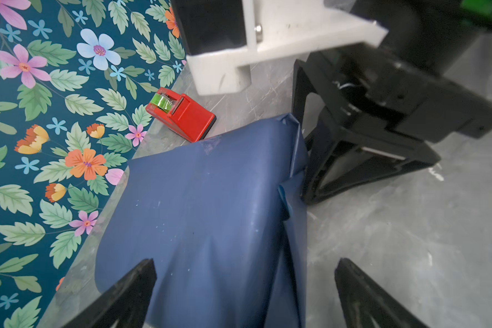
Q1. Give the depth of the red tape dispenser relative to the camera. Report lengths in centimetres. Round it.
A1. Roughly 31 cm.

Q2. Give me the side offset to the red tape dispenser, measured from the fingertips. Report lengths in centimetres. Round it.
A2. For the red tape dispenser: 9 cm to the left.

